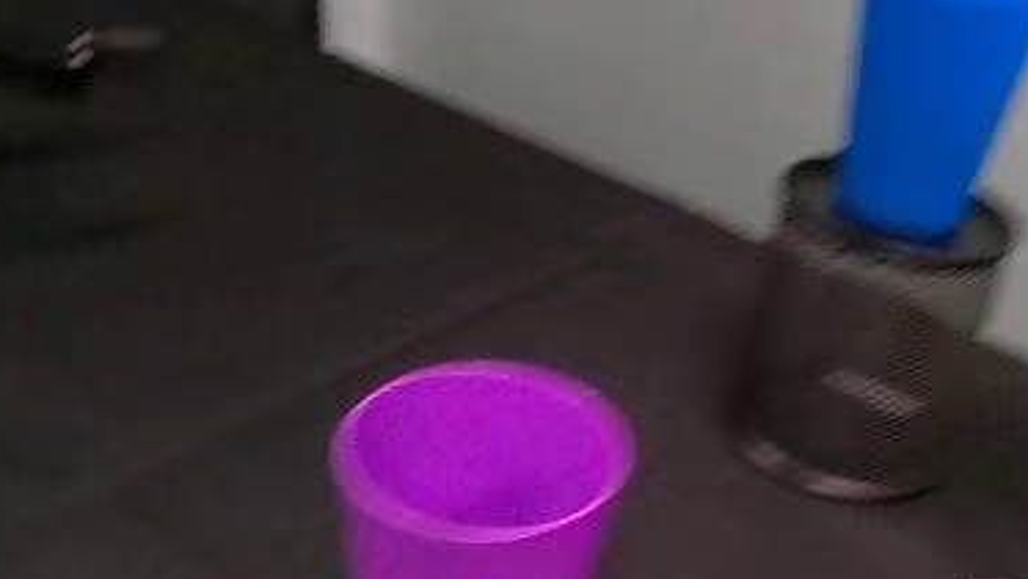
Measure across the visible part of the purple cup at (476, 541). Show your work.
Real size ≈ 5.4 cm
Endpoints: (343, 522), (596, 559)
Apparent size = √((596 − 343)² + (559 − 522)²) = 256 px
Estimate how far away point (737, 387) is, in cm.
43.4
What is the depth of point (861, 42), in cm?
34.8
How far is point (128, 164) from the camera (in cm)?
52.3
